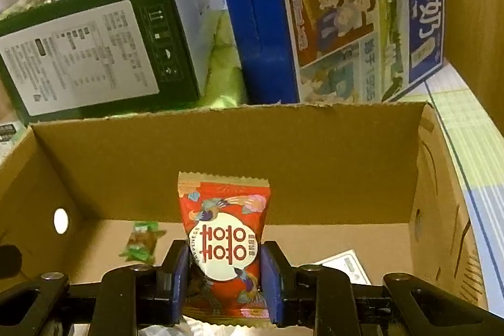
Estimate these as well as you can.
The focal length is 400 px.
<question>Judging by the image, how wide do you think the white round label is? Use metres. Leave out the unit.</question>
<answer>0.023</answer>
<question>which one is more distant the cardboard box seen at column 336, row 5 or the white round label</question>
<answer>cardboard box</answer>
